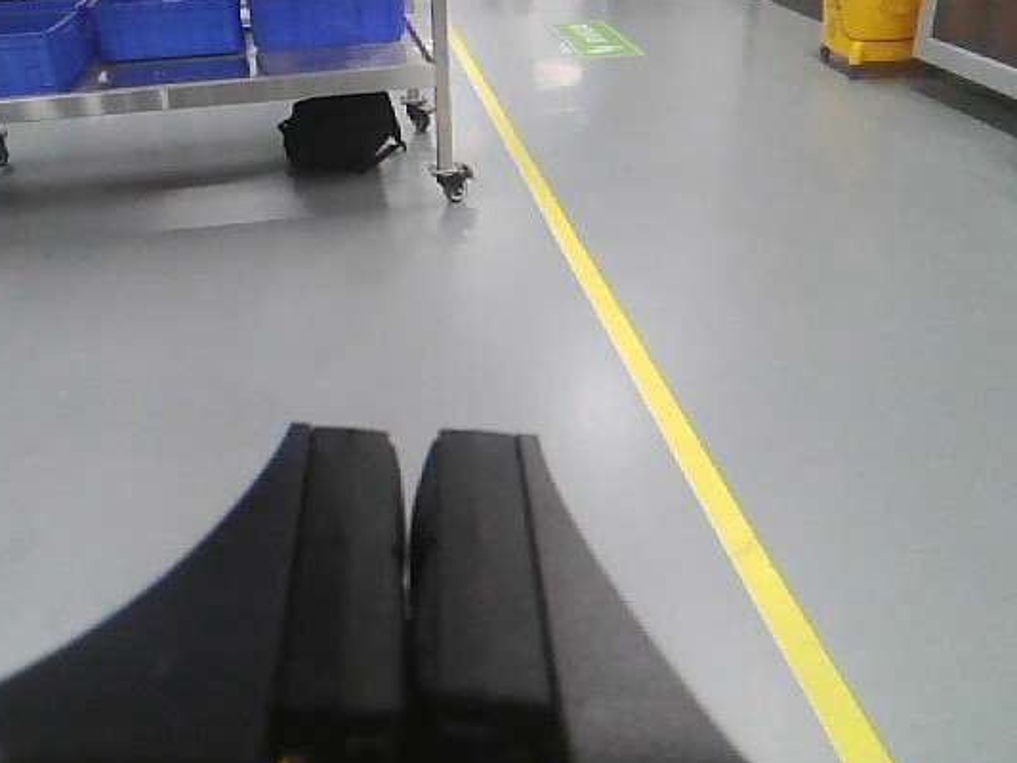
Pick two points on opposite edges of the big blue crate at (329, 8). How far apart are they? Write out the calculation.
True span ≈ 43.5 cm
Edges: (251, 14), (404, 3)
Span in the image = √((404 − 251)² + (14 − 3)²) = 153 px
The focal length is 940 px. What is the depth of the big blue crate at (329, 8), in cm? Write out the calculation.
Distance from the camera = focal length × true span / span in the image = 940 × 43.5 / 153 = 267.3 cm
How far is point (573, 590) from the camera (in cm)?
9.0
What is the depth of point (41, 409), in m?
1.806
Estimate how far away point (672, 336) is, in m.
1.892
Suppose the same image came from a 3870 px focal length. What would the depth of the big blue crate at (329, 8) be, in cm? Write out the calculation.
Distance from the camera = focal length × true span / span in the image = 3870 × 43.5 / 153 = 1100.3 cm
